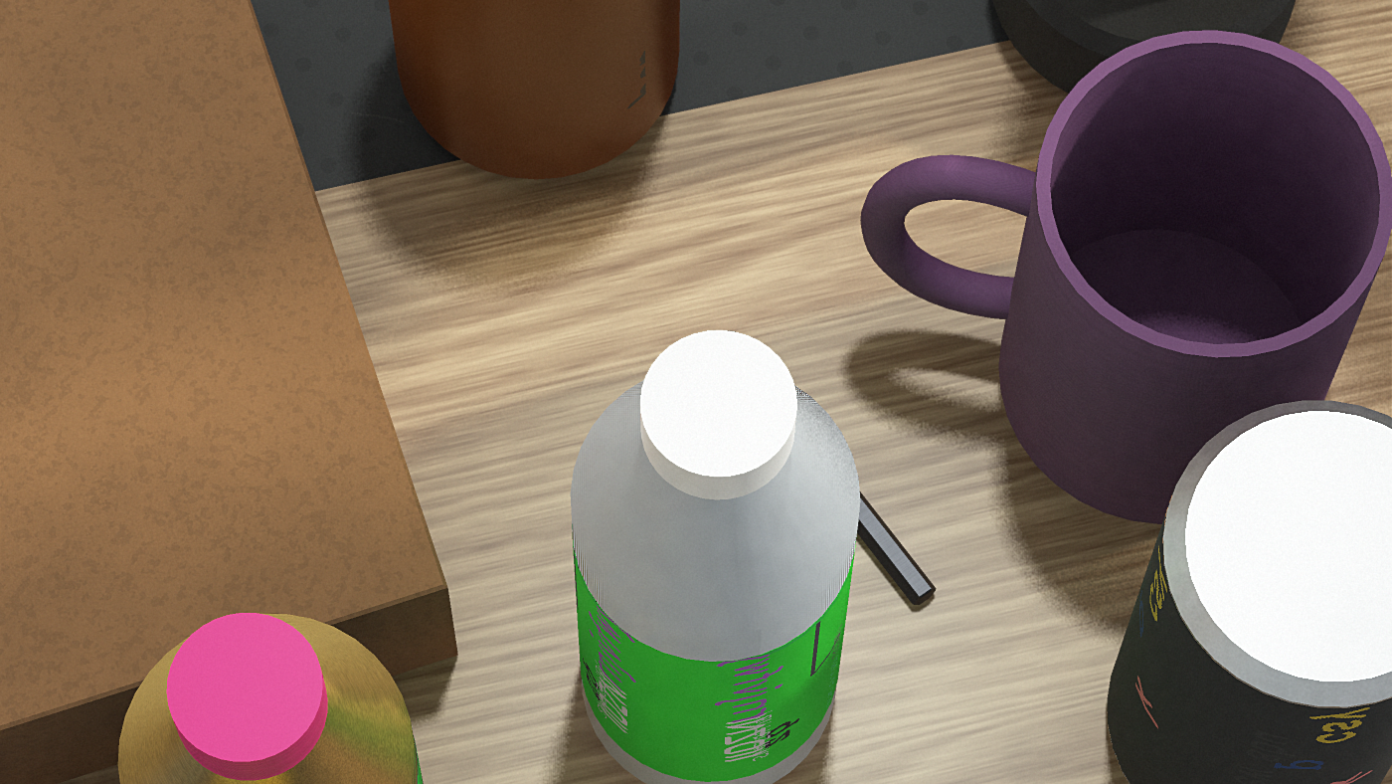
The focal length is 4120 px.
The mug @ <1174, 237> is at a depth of 98.7 centimetres.
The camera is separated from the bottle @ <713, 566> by 81.3 centimetres.
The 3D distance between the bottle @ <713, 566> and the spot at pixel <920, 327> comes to 18.3 centimetres.
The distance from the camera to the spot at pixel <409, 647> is 93.4 centimetres.
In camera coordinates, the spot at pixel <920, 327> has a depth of 98.2 centimetres.
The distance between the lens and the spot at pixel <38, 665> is 89.7 centimetres.
